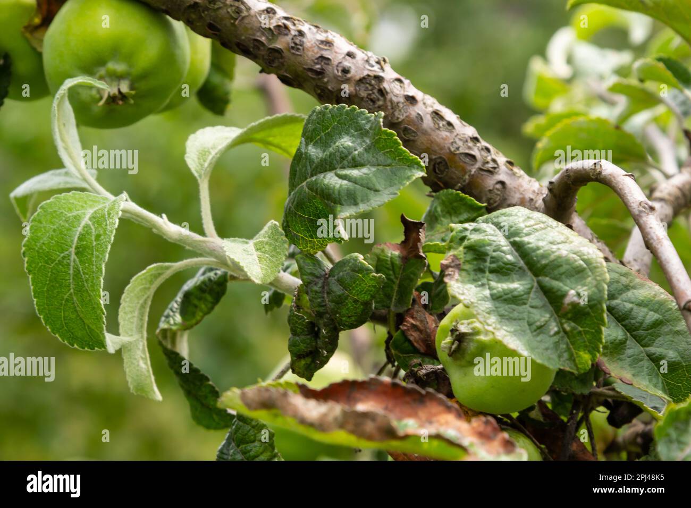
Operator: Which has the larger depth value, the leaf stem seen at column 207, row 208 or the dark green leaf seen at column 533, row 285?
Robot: The leaf stem sits farther back.
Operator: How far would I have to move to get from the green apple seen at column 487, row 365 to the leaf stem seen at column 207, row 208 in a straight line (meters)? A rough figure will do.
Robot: It's about 0.13 m.
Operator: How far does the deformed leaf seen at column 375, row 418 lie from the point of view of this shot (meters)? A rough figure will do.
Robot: 0.28 m.
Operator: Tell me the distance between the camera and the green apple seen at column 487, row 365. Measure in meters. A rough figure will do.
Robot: 0.32 m or so.
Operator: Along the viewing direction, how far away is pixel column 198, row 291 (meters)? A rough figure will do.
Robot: Estimated at 0.42 m.
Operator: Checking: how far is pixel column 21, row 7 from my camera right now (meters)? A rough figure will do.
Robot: I'd say 0.42 m.
